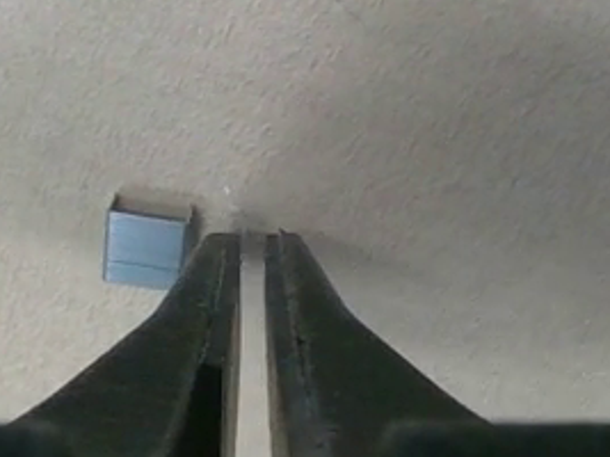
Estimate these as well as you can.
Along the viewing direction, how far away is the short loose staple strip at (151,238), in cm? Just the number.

15.5

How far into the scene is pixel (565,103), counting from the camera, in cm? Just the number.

14.4

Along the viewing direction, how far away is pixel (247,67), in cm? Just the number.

14.2

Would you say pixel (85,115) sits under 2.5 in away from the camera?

No.

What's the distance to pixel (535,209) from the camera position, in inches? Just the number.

6.0

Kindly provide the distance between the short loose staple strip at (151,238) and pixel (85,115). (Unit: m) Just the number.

0.022

